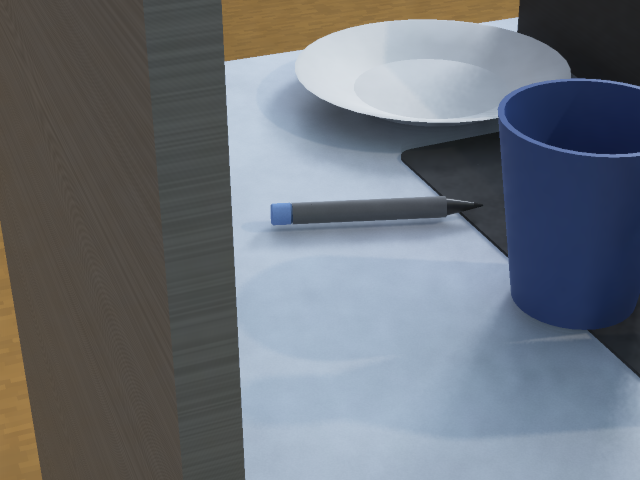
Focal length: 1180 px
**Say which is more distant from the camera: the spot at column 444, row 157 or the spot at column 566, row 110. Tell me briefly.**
The spot at column 444, row 157 is farther.

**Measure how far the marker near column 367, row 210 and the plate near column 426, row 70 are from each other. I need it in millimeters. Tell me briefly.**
I get 221 mm.

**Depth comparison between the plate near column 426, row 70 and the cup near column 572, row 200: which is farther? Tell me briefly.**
The plate is further.

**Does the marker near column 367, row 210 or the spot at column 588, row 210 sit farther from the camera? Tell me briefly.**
The marker near column 367, row 210 is farther.

